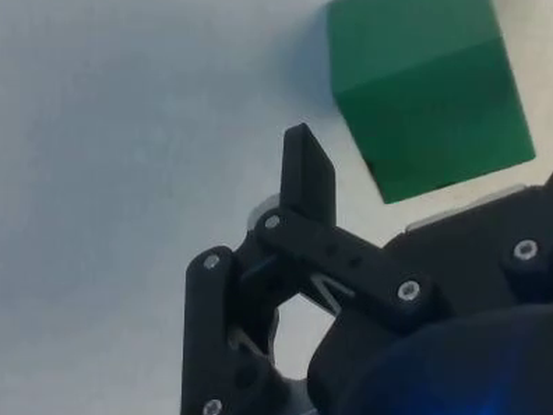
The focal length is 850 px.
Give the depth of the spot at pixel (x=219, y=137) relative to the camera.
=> 31.3 cm
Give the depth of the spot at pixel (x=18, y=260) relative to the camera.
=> 36.0 cm
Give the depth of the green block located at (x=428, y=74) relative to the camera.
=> 22.9 cm
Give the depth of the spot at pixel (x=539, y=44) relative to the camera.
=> 28.3 cm
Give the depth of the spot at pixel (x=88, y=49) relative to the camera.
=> 28.9 cm
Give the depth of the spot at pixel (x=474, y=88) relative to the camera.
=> 23.0 cm
